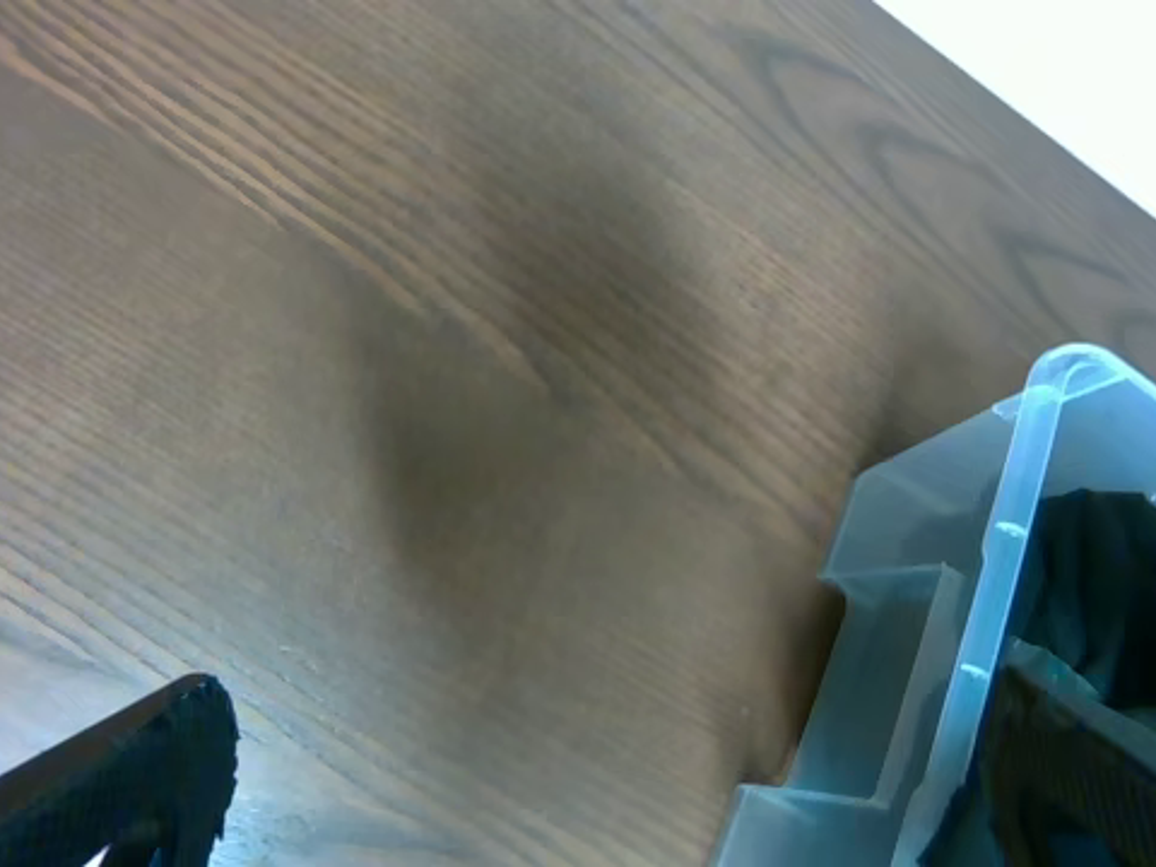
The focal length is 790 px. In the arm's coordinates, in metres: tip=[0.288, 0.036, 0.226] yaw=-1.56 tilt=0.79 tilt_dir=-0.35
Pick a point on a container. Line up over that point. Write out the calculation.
Container: at (1092, 432)
Going straight down, the gripper lands at: (384, 670)
Error right in the picture: about 0.266 m
Error up in the picture: about 0.095 m
Picture right, in the arm's axes = (cos(yaw), sin(yaw)) = (cos(-1.56), sin(-1.56)) = (0.011, -1.000)
Picture up, in the arm's axes = (-sin(yaw), cos(yaw)) = (1.000, 0.011)
Move = error right * picture right + error up * picture up = 0.266 * (0.011, -1.000) + 0.095 * (1.000, 0.011) = (0.098, -0.265) m
Target = tip + move = (0.288, 0.036) + (0.098, -0.265) = (0.386, -0.229) m
Length of the move = sqrt(0.098^2 + (-0.265)^2) = 0.283 m
Lined up already (within 0.02 m)? 0.283 >= 0.02, so no
